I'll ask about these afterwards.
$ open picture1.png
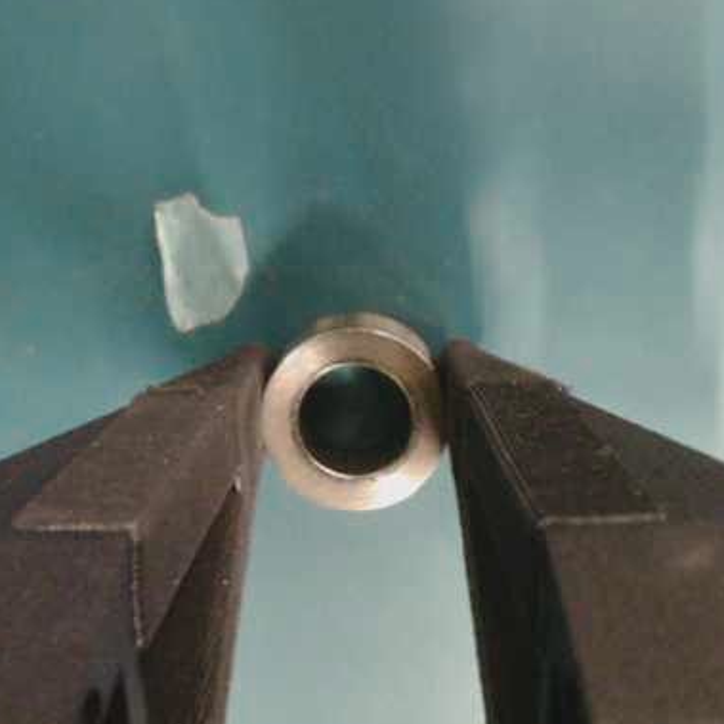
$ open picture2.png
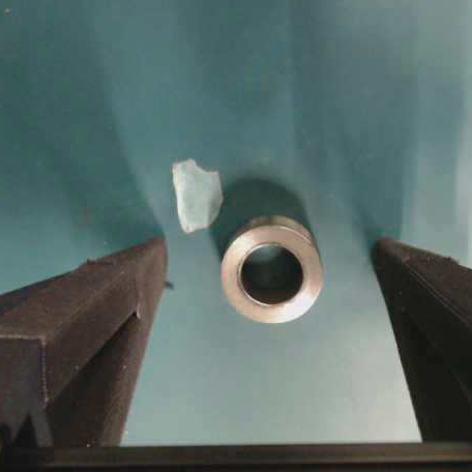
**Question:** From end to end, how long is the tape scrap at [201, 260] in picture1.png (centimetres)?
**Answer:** 1.8cm.

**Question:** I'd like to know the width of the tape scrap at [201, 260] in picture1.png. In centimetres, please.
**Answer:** 1.2cm.

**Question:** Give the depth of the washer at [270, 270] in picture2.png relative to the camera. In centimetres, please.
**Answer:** 17.0cm.

